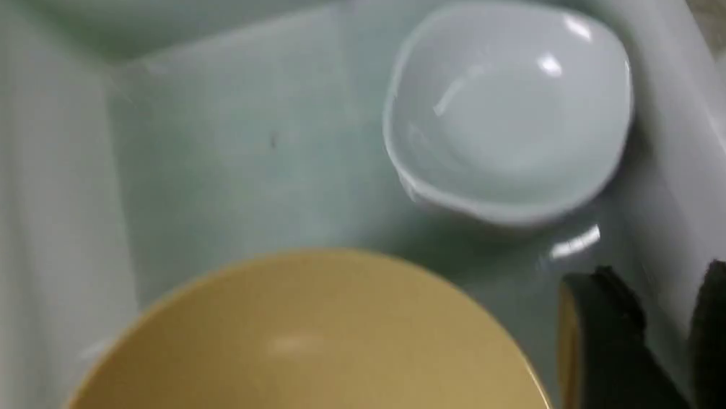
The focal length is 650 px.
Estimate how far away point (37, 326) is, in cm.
33.4
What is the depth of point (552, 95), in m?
0.35
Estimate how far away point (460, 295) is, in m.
0.30
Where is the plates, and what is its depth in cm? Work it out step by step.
Position in the image: (509, 113)
Edges: (390, 85), (627, 138)
Size in pixels = √((627 − 390)² + (138 − 85)²) = 243 px
Real size ≈ 12.3 cm
Depth = focal length × real size ÷ size in pixels = 650 × 12.3 ÷ 243 = 32.9 cm
